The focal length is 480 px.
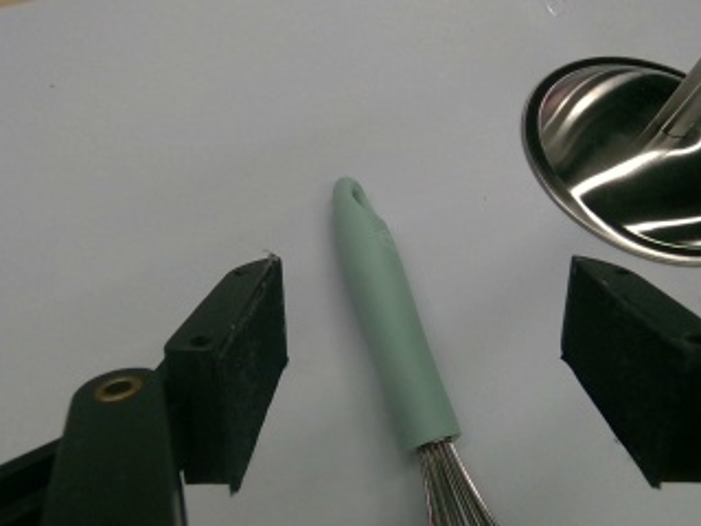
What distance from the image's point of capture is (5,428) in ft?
0.596

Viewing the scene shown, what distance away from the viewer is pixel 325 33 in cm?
29.3

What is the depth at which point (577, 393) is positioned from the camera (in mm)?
192

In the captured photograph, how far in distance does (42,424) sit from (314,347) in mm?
105

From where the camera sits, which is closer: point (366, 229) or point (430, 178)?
point (366, 229)

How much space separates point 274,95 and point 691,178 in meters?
0.227

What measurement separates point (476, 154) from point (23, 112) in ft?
0.786

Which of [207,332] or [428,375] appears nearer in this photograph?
[207,332]

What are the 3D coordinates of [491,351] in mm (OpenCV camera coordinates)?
(60, 38, 199)

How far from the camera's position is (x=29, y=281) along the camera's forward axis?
21.0 centimetres

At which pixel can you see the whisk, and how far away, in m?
(395, 329), 0.179 m

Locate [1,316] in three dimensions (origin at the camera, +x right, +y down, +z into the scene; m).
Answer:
(-0.144, 0.022, 0.202)

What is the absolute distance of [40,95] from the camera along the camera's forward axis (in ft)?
0.857

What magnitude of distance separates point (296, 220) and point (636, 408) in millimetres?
174

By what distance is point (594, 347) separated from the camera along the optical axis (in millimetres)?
88

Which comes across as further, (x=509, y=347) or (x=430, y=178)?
(x=430, y=178)

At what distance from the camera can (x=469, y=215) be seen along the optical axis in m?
0.232

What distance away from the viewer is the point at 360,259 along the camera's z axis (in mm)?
196
